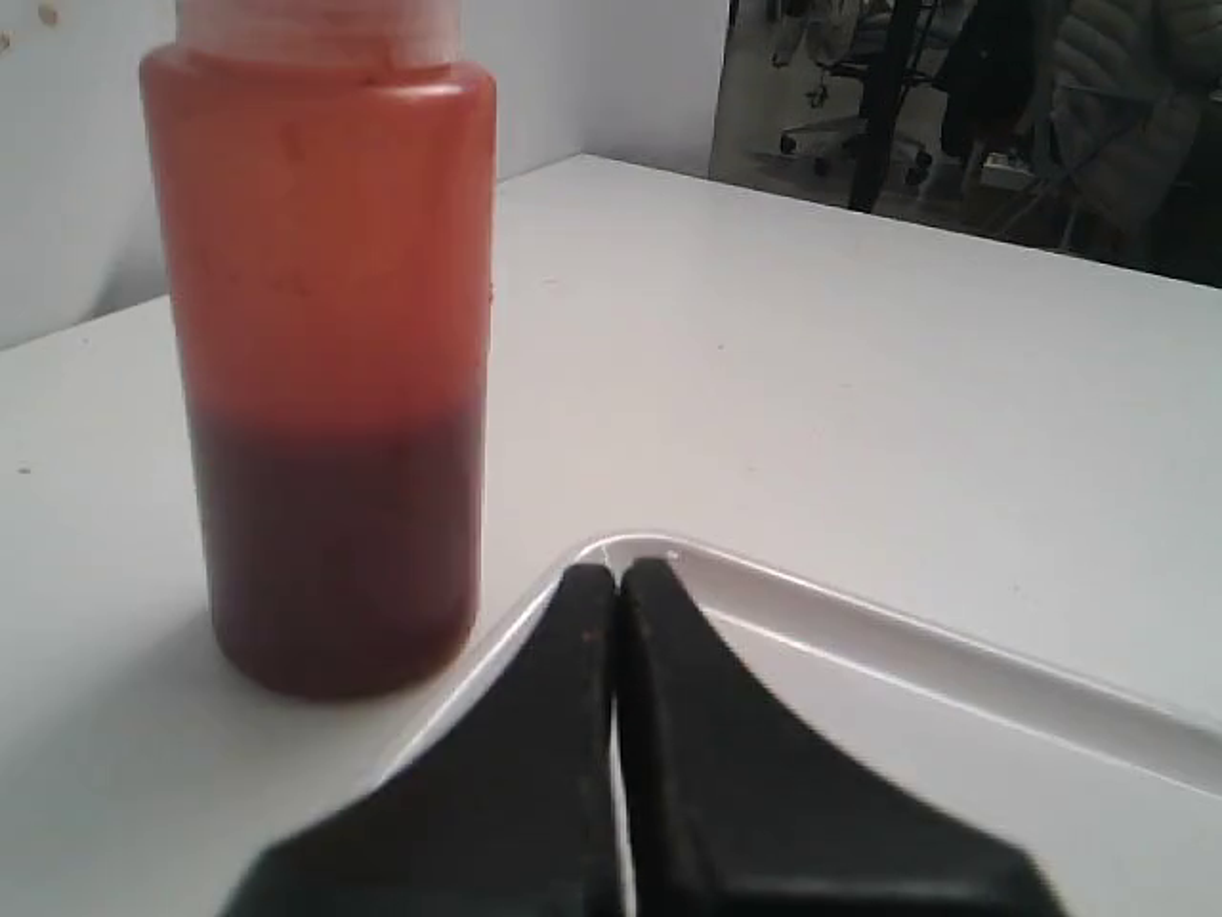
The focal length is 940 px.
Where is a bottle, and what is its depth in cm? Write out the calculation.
Location: (327, 362)
Edges: (178, 350), (487, 350)
Size in the image = 487 - 178 = 309 px
Physical size ≈ 6.8 cm
Depth = focal length · physical size / size in the image = 940 · 6.8 / 309 = 20.7 cm
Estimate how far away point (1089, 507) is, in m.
0.362
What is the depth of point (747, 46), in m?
3.909
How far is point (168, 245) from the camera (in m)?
0.201
